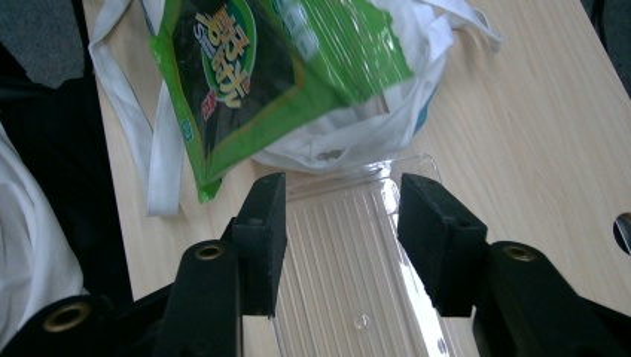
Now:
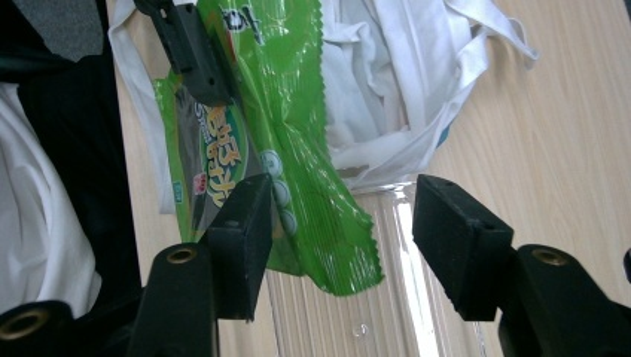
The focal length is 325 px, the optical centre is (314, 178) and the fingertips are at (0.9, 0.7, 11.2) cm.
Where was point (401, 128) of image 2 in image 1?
[380, 113]
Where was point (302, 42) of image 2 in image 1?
out of view
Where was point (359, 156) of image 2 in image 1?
[341, 139]
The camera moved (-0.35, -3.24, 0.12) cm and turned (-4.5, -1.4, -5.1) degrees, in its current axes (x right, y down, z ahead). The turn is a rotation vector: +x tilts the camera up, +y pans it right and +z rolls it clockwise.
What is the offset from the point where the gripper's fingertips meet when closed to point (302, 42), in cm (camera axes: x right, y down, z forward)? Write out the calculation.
Match in image 1: out of view, so can't triangulate
Depth ~ 10.3 cm
Right of the camera = (x - centre x) * depth / focal length = (302 - 314) * 10.3 / 325 = -0.4 cm
Down from the camera = (y - centre y) * depth / focal length = (42 - 178) * 10.3 / 325 = -4.3 cm
Offset = (right, down, depth) - fingertips = (-0.4, -4.3, 10.3) - (0.9, 0.7, 11.2) = (-1.3, -5.0, -0.9) cm
If I closed now, would that point be between the fingertips? no
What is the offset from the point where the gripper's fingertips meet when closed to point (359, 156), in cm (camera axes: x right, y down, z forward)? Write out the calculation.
Match in image 1: (341, 139)
Lens distortion: small
Corrected for the turn = (341, 139) rotated by (4.5, 1.4, 5.1) degrees = (354, 116)
Disparity in y = 116 - 156 = -40 px
Pixels from centre = 116 - 178 = -62 px
Depth = (focal length * move down - pixels from centre * move ahead) / disparity = (325 * (-3.24) - (-62) * 0.12) / (-40) = (-1053 - (-7.44)) / (-40) = -1045.56 / (-40) = 26.1 cm
Right of the camera = (x - centre x) * depth / focal length = (359 - 314) * 26.1 / 325 = 3.6 cm
Down from the camera = (y - centre y) * depth / focal length = (156 - 178) * 26.1 / 325 = -1.8 cm
Offset = (right, down, depth) - fingertips = (3.6, -1.8, 26.1) - (0.9, 0.7, 11.2) = (2.7, -2.5, 14.9) cm
If I closed now, would that point be between the fingertips? no
